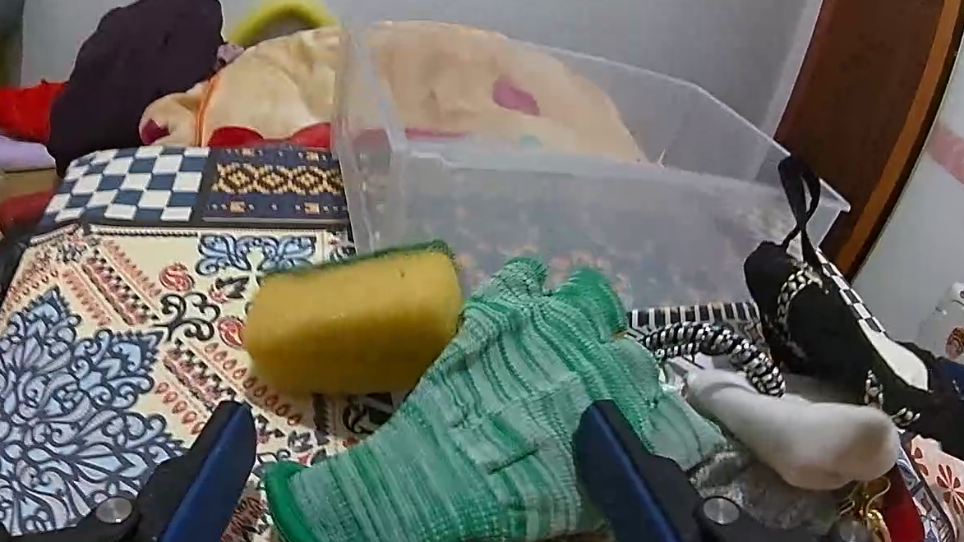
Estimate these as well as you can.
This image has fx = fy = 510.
the yellow sponge at pixel (361, 325) physical width: 3.8 centimeters
camera-to-green striped cloth at pixel (398, 525) distance: 9.4 centimeters
real distance the green striped cloth at pixel (398, 525) to the dark garment at pixel (155, 47): 81.0 centimeters
